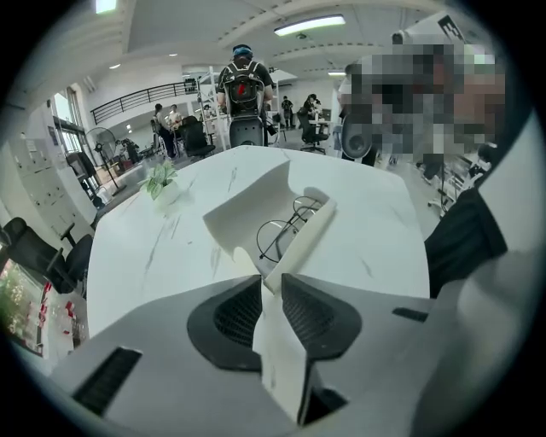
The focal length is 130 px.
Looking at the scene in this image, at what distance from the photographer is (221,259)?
14.9 centimetres

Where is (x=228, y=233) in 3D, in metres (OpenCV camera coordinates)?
(-0.054, 0.025, 0.159)

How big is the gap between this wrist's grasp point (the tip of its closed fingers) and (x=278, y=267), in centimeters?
1.3

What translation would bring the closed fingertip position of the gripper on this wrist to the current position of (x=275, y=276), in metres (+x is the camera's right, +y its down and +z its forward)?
(-0.002, 0.009, 0.009)

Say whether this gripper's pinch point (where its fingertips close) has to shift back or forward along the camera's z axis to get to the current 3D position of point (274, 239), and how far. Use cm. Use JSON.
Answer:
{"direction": "forward", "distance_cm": 4.6}

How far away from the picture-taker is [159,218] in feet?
0.712

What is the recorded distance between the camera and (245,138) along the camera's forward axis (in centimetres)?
110.6

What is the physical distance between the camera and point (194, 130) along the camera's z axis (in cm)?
217.2

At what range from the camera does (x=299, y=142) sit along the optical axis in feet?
12.696

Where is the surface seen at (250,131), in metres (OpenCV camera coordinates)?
(-0.186, -0.778, 1.070)

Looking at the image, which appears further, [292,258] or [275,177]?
[275,177]

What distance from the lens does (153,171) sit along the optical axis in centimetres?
20.4

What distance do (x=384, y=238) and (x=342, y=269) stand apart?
0.301 feet

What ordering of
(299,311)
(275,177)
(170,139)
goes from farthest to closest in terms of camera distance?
(170,139), (275,177), (299,311)

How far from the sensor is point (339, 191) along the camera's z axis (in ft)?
0.804

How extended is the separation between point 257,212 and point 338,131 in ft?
6.285

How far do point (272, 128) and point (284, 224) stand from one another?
4.099ft

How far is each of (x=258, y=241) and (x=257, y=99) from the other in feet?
4.438

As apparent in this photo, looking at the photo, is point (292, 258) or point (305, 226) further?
point (305, 226)

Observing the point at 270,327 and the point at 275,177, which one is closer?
the point at 270,327

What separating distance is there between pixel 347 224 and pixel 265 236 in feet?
0.410

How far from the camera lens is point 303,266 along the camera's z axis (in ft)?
0.447

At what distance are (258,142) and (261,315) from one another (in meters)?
1.287

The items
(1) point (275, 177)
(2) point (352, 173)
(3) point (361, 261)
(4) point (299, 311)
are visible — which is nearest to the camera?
(4) point (299, 311)

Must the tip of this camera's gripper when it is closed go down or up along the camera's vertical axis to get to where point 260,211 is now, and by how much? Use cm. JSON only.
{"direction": "up", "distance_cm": 5.8}

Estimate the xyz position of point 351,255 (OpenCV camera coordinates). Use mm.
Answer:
(100, 51, 140)

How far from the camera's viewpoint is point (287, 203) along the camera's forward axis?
215mm
